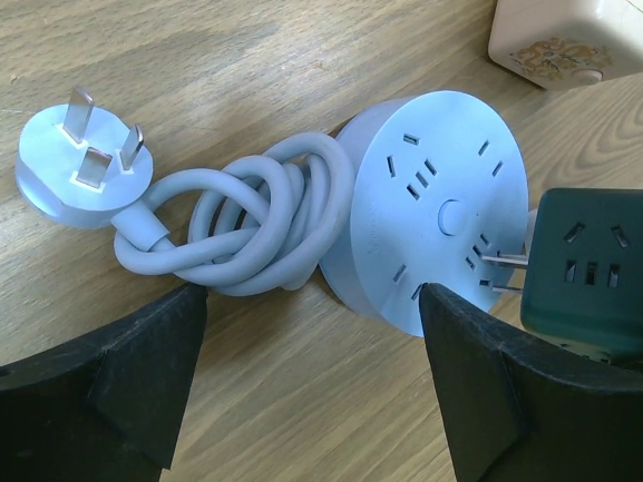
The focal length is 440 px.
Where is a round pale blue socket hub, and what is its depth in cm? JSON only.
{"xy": [440, 203], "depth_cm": 17.1}
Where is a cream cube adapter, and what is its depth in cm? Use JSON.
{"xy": [571, 28], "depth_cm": 17.5}
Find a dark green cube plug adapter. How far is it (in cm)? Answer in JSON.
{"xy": [603, 289], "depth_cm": 14.0}
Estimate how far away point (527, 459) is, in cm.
7.2
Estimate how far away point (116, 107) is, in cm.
15.1
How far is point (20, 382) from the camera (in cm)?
6.8
